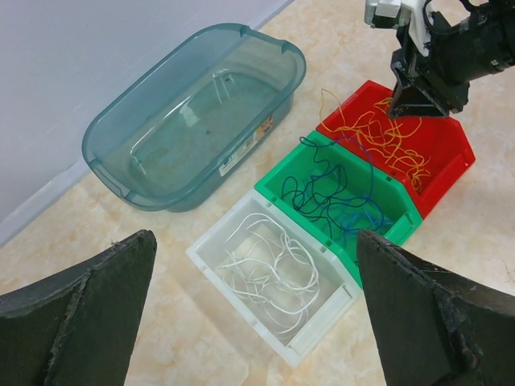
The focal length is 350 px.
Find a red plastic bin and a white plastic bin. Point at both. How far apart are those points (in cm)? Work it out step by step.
Red plastic bin: pixel (437, 141), depth: about 47.8 cm
White plastic bin: pixel (294, 299), depth: about 44.7 cm
Offset in the image plane: about 29.0 cm
Depth offset = 47.8 - 44.7 = 3.1 cm
Total distance = sqrt(offset in the image plane^2 + depth offset^2) = sqrt(29.0^2 + 3.1^2) = 29.2 cm
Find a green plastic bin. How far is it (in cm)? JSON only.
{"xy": [299, 166], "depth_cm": 48.1}
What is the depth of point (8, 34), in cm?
46.6
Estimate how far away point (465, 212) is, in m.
0.462
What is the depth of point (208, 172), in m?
0.479
